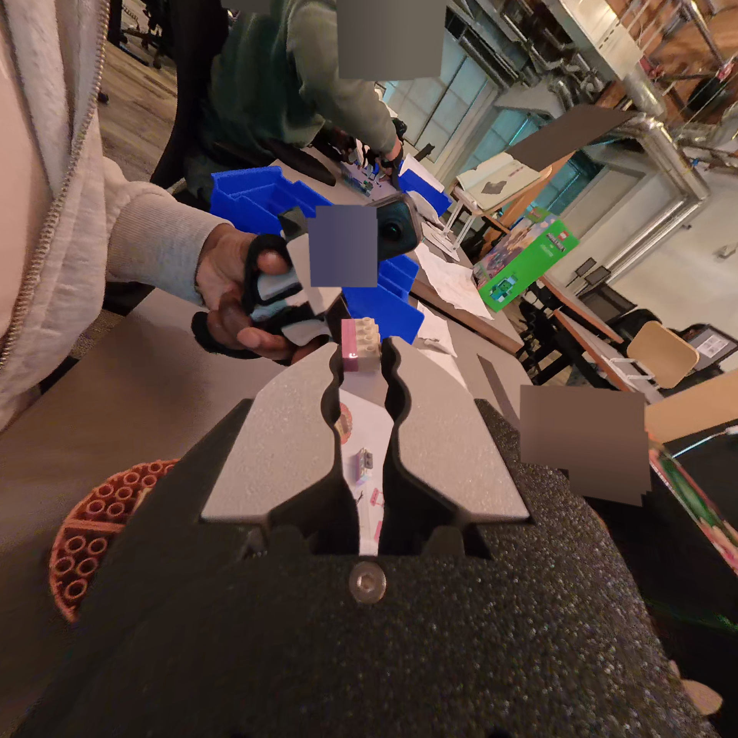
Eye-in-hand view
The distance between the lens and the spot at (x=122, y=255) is 237 mm.
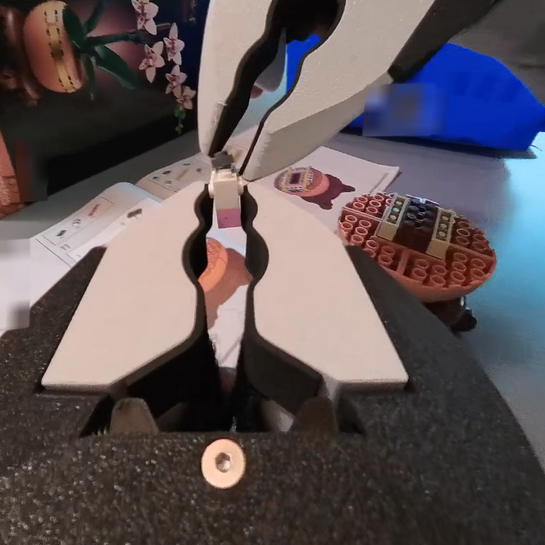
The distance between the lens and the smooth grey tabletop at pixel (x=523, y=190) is 382 mm.
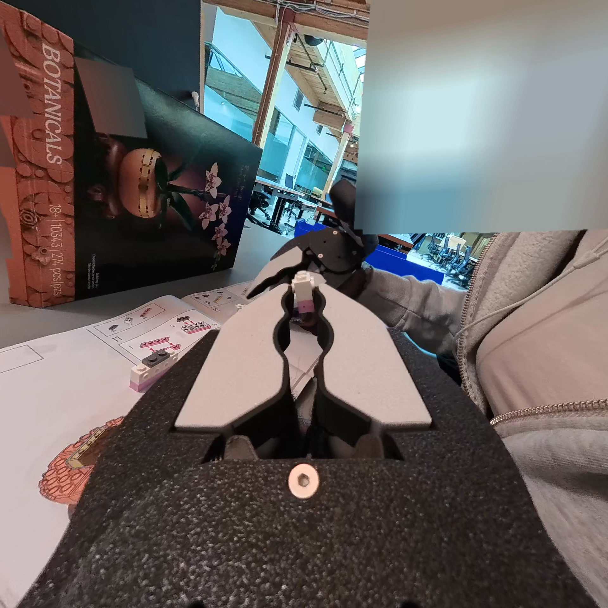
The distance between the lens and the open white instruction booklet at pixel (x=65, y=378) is 164 mm.
